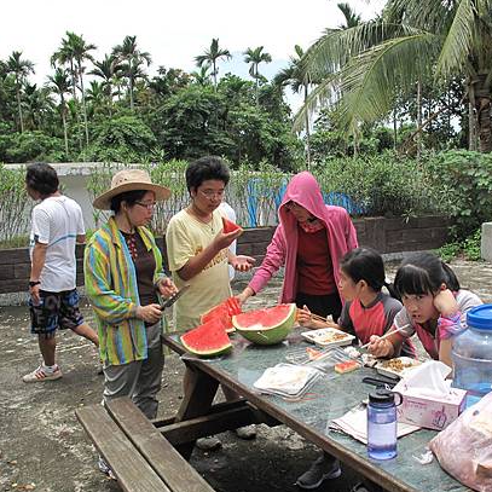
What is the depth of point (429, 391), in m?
2.238
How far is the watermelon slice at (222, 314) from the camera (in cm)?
367.0
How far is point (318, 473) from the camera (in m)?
3.496
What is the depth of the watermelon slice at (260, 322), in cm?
340.2
